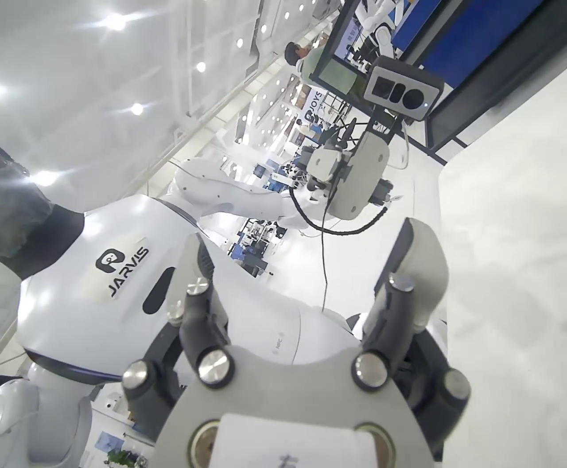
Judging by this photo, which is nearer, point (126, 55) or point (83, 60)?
point (83, 60)

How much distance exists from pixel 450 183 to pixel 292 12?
7271mm

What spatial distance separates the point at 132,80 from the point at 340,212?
186.81 inches

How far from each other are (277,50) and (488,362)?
7507 mm

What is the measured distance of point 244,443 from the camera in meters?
0.042

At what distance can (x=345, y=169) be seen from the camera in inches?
7.55

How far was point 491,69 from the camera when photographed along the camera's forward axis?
0.860 m

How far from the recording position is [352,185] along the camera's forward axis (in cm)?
19.2

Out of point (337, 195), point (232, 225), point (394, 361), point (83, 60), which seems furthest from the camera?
point (232, 225)

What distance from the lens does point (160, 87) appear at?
386.3 centimetres

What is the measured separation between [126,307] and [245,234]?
5259mm

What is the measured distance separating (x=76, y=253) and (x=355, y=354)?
0.388 meters

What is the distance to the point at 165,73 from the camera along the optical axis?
3.766 m

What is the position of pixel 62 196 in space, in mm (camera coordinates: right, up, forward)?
(-3942, 551, 3536)

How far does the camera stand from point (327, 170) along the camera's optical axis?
7.49 inches

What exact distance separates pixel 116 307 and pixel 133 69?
4581 mm

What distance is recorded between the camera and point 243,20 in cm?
436.0

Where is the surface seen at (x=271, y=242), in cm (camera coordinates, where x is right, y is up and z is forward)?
(-27.8, -38.5, 537.0)

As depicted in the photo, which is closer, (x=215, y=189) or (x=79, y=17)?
(x=215, y=189)

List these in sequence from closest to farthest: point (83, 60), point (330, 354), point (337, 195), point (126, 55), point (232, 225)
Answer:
1. point (337, 195)
2. point (330, 354)
3. point (83, 60)
4. point (126, 55)
5. point (232, 225)

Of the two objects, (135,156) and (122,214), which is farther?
(135,156)

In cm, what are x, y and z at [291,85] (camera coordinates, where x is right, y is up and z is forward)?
(26.0, 399.8, 588.3)

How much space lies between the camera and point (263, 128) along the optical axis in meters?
6.085
